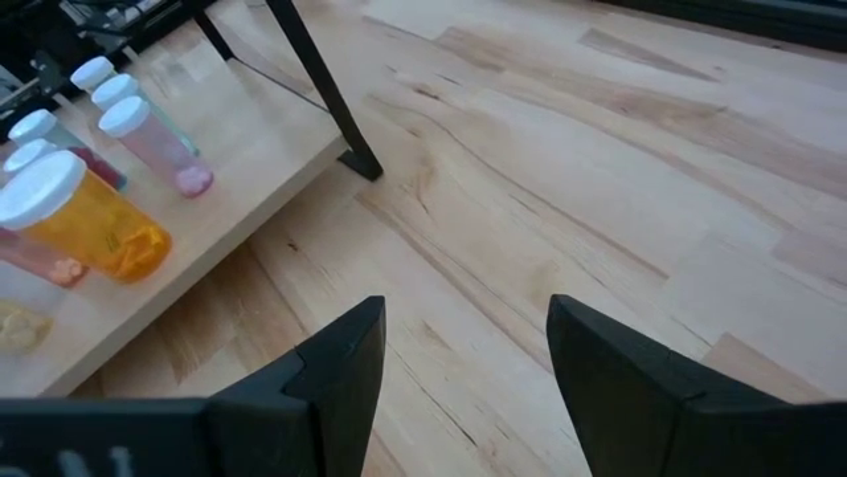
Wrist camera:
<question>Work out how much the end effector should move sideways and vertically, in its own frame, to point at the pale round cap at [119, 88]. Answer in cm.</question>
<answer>Left 19.5 cm, up 5.1 cm</answer>
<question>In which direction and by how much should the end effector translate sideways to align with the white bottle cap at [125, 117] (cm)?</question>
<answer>Left 17.6 cm</answer>
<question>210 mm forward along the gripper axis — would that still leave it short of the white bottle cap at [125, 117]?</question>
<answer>No</answer>
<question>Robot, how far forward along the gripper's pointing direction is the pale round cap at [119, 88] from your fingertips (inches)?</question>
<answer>7.0 in</answer>
